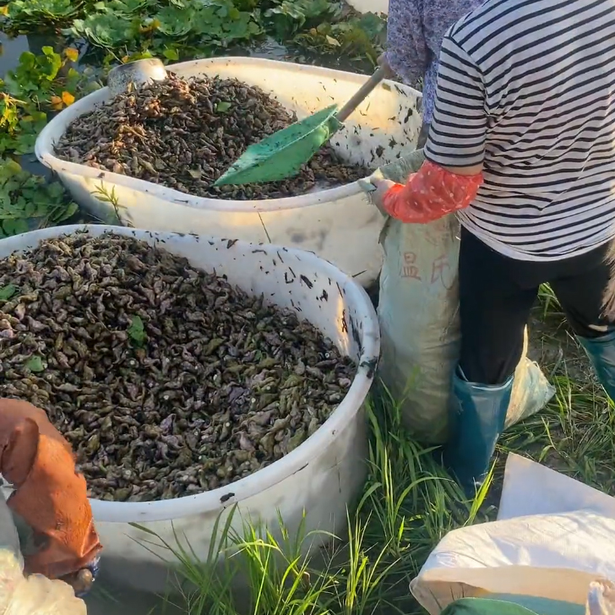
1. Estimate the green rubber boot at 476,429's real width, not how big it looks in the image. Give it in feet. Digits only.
0.5
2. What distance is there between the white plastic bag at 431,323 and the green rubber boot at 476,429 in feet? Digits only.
1.1
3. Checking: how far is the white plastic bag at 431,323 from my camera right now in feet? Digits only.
9.7
